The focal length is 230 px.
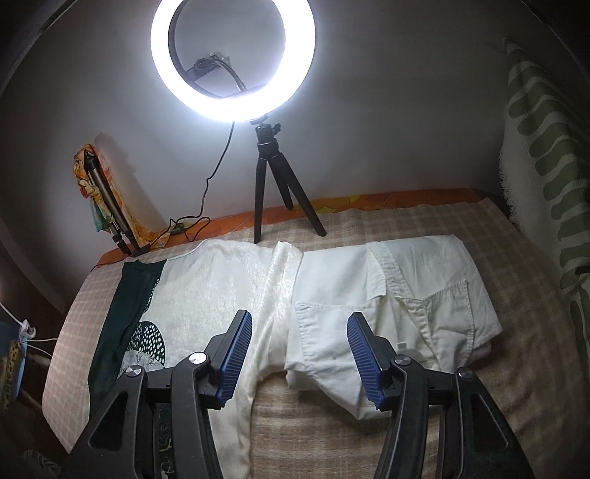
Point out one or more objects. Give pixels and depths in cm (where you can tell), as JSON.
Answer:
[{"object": "black tripod", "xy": [267, 148], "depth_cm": 31.2}, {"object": "scarf", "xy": [103, 209]}, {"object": "checked bedcover", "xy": [369, 434], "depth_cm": 16.7}, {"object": "white shirt", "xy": [424, 287], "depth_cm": 23.1}, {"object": "lit ring lamp", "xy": [232, 63]}]

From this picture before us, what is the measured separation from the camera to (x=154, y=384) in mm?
59

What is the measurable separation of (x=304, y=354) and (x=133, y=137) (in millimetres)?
554

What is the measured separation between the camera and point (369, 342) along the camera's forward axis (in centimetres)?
8.7

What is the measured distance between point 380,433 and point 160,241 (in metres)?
0.589

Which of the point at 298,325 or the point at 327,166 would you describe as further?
the point at 327,166

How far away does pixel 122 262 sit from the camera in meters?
0.485

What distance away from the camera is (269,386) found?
0.737 feet

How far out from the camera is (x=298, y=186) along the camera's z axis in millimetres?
348

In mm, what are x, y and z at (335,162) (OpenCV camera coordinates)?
(78, -189, 436)

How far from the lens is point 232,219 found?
1.647 ft

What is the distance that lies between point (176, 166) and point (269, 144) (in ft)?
0.912

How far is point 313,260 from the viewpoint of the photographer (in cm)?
31.1

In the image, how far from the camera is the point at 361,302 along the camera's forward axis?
0.232 m

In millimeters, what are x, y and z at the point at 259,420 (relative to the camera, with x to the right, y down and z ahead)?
(-41, 181, 195)

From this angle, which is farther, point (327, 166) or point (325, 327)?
point (327, 166)

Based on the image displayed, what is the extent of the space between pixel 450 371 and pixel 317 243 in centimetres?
27.8
